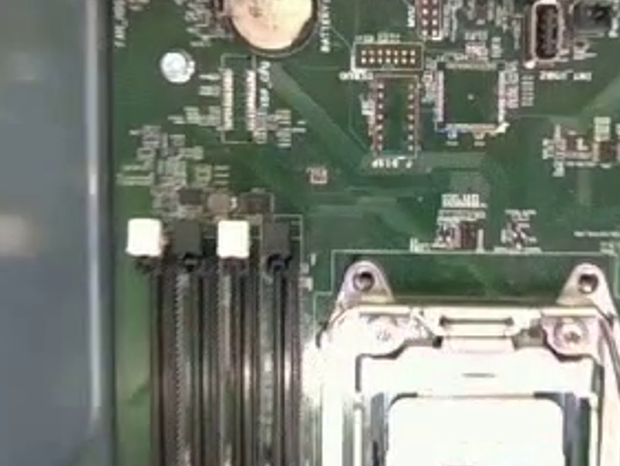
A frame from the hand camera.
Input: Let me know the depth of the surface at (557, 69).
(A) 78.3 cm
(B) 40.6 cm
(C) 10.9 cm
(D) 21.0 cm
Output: (D) 21.0 cm
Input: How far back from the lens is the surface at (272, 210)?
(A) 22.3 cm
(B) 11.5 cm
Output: (A) 22.3 cm
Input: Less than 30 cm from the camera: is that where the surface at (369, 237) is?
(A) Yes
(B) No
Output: (A) Yes
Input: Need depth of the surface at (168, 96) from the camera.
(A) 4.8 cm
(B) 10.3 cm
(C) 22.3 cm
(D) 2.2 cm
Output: (C) 22.3 cm
